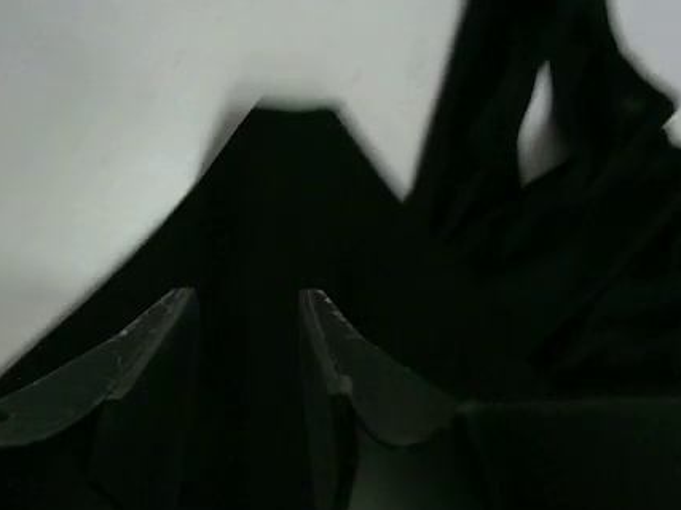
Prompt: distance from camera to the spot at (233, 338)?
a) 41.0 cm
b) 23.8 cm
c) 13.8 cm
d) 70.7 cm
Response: b) 23.8 cm

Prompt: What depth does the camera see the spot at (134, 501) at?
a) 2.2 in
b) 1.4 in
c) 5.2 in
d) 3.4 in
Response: d) 3.4 in

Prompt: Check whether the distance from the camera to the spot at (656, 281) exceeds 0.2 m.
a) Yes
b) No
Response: a) Yes

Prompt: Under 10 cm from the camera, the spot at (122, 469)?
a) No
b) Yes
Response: b) Yes

